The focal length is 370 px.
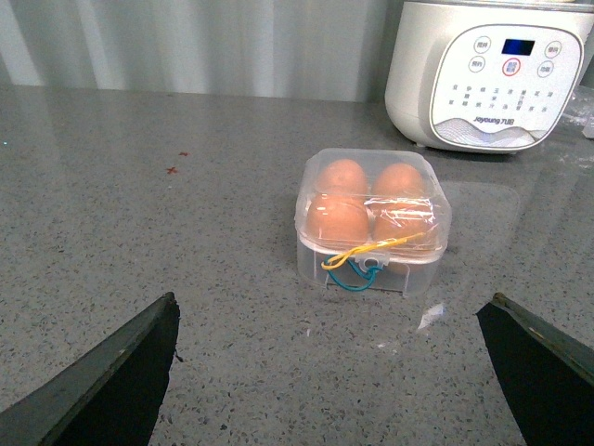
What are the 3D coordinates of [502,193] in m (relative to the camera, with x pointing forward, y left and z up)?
(0.389, -0.218, 0.037)

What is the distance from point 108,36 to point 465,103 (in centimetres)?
58.6

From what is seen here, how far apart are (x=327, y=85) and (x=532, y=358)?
2.148 ft

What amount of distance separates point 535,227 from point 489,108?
0.153m

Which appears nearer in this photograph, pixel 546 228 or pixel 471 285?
pixel 471 285

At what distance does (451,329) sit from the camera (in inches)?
8.86

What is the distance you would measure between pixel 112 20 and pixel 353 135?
1.489ft

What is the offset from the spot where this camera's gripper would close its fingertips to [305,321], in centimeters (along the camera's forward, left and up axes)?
(12.3, 0.3, -3.4)

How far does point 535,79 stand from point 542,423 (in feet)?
1.391

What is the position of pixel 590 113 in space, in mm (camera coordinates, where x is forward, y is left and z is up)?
(554, -444, 173)

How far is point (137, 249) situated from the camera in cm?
27.4

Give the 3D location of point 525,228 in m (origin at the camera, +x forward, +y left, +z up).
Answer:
(0.333, -0.208, 0.001)

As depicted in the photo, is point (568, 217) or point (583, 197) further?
point (583, 197)

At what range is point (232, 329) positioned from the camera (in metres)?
0.216

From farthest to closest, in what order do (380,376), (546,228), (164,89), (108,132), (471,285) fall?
(164,89) → (108,132) → (546,228) → (471,285) → (380,376)

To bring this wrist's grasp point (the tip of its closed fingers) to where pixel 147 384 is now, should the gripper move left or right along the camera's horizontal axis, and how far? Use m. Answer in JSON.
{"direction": "left", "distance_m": 0.042}

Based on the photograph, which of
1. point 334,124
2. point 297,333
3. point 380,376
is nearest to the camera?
point 380,376

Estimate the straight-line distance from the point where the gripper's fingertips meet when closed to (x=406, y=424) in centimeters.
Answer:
11.0

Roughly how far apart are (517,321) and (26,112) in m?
0.669

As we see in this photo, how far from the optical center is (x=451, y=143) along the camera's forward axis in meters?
0.438

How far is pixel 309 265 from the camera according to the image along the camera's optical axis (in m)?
0.246

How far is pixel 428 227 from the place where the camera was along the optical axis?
0.223 meters

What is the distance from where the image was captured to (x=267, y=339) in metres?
0.211

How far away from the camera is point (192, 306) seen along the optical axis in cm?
22.9

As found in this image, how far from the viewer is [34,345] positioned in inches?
7.88

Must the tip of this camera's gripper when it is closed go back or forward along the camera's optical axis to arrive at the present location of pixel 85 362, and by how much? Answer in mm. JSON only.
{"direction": "back", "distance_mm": 31}
